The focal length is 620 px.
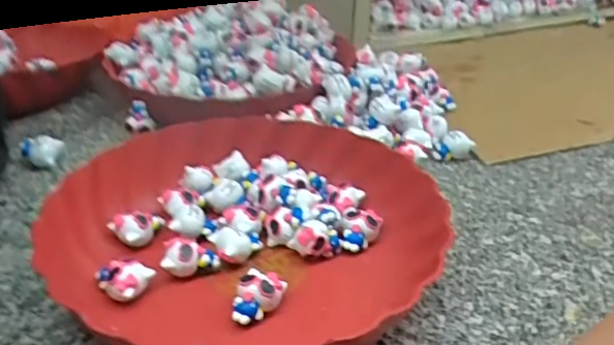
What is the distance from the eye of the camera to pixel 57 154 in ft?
1.687

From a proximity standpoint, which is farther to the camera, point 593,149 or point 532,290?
point 593,149

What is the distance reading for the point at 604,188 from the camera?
504 millimetres

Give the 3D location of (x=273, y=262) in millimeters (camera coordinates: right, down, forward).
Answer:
(-22, 60, 413)

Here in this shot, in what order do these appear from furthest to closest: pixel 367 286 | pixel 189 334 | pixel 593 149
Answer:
1. pixel 593 149
2. pixel 367 286
3. pixel 189 334

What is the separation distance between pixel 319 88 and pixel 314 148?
3.79 inches

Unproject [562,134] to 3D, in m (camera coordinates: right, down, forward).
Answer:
(0.440, -0.065, 1.071)

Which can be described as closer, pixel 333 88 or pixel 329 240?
pixel 329 240

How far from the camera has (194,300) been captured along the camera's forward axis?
14.98 inches

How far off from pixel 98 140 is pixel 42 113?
8.5cm

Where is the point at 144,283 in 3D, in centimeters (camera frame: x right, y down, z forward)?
(-9.8, 6.7, 37.4)

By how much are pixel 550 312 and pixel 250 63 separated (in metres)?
0.340

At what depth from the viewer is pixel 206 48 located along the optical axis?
23.05 inches

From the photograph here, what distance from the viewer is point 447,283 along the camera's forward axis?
40.0cm

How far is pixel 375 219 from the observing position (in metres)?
0.429

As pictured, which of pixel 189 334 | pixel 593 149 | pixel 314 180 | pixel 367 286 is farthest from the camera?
pixel 593 149

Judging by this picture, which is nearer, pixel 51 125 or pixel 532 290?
pixel 532 290

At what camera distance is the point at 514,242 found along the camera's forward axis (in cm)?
43.9

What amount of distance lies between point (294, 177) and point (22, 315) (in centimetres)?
20.0

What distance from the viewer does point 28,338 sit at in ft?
1.158

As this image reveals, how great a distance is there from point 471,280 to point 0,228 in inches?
12.93

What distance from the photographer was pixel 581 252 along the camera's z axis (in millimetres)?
430

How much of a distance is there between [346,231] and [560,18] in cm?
45.4
